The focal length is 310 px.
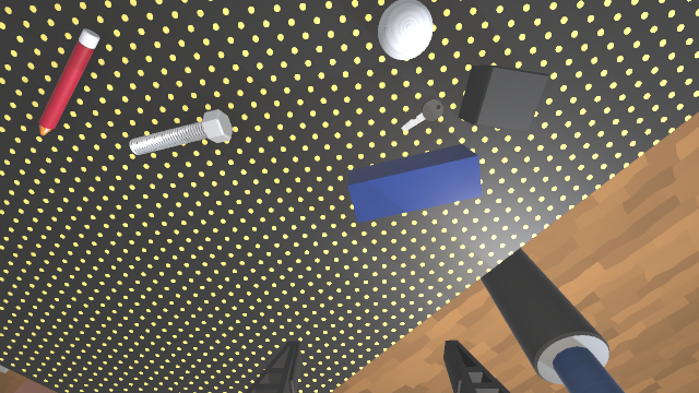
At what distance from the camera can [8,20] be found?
26.7cm

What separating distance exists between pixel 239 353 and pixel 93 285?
0.20 metres

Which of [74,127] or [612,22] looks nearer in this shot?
[612,22]

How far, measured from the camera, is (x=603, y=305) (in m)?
1.34

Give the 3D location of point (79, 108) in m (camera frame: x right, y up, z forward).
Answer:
(-0.256, 0.083, 0.295)

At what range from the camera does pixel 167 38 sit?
0.27m

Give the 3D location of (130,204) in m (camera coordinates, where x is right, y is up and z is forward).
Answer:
(-0.234, -0.009, 0.332)

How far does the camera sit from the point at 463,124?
11.61 inches

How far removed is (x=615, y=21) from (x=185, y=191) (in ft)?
1.39

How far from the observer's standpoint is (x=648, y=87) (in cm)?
28.0

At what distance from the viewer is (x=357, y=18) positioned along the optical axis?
262 mm

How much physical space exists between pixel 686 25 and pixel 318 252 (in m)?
0.39

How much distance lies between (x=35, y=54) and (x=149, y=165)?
128 millimetres

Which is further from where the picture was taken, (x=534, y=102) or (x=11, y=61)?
(x=11, y=61)

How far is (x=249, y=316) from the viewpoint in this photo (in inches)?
15.31

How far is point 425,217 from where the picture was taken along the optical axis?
1.092 feet

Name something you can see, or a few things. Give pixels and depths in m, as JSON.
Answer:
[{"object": "key", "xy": [426, 114], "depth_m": 0.289}, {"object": "block", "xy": [415, 182], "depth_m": 0.272}, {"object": "cube", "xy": [502, 97], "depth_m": 0.242}, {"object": "bolt", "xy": [209, 128], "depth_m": 0.275}, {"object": "ball", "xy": [405, 30], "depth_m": 0.228}, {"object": "marker", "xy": [68, 80], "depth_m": 0.275}]

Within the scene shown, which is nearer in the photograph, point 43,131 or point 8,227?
point 43,131
